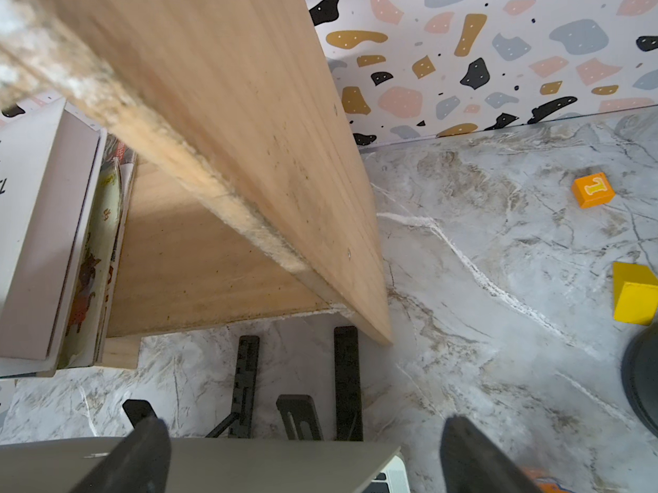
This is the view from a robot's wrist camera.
### What's the left-right separation from the fingertips to the orange lettered block at (594, 192)?
A: right: 314 mm
B: left: 314 mm
A

### Does the end effector need a leftward or rightward shift to align with the yellow block at (636, 282)?
A: right
B: left
A

